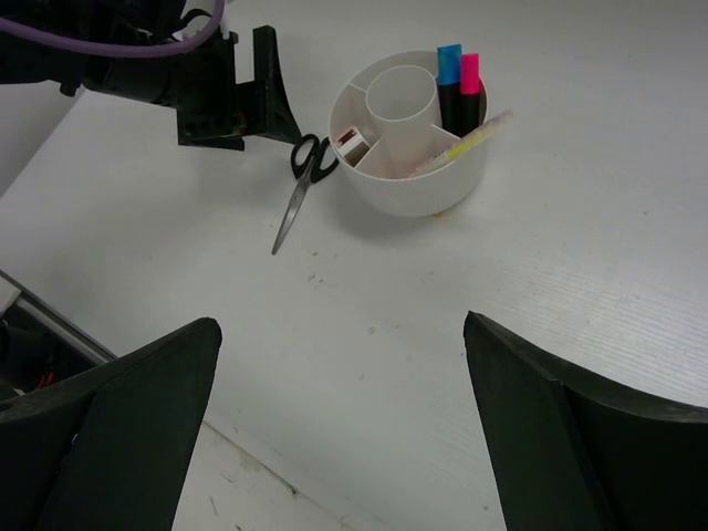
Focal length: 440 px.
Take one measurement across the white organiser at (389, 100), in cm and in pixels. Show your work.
Actual size ≈ 16.1 cm
Edges: (365, 70), (447, 208)
Size in pixels = √((447 - 365)² + (208 - 70)²) = 161 px
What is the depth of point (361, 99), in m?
0.428
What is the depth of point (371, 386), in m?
0.412
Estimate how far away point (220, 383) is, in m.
0.453
